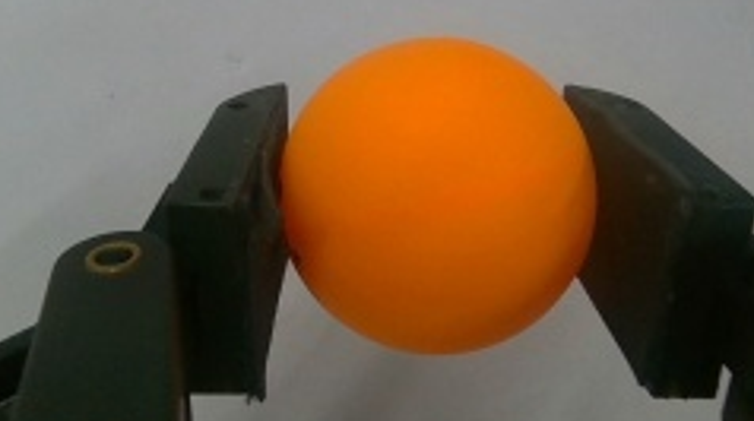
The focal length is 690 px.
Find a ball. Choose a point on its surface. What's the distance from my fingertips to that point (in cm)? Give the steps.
Where the fingertips would meet: pixel (416, 145), depth: about 11.2 cm
Ball: pixel (435, 166), depth: about 8.2 cm
Ahead = object depth - fingertip depth = 8.2 - 11.2 = -3.0 cm
Right of the fingertips: about 0.0 cm
Down from the fingertips: about 0.2 cm
Total distance = sqrt(ahead^2 + right^2 + down^2) = sqrt((-3.0)^2 + 0.0^2 + 0.2^2) = 3.0 cm
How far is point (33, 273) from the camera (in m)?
0.14
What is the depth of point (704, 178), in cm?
7.7
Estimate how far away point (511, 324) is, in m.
0.09
